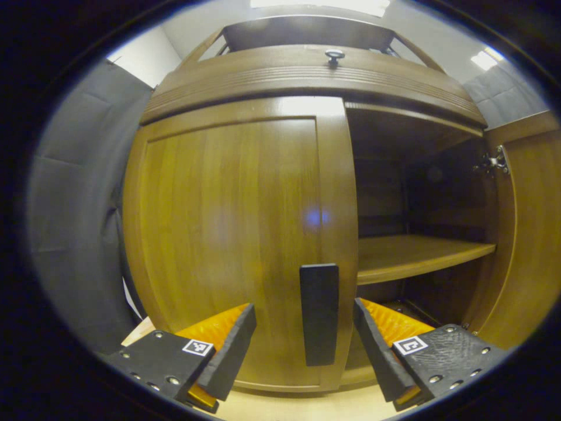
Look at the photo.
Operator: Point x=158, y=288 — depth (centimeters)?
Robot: Depth: 18.8cm.
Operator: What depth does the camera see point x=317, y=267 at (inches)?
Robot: Approximately 5.8in.
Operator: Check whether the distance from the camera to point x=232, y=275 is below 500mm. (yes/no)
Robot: yes
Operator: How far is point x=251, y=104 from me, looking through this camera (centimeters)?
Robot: Roughly 18.7cm from the viewpoint.
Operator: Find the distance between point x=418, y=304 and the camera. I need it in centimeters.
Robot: That's 39.0cm.
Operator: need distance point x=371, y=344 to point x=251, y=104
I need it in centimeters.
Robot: Straight line: 27.5cm.
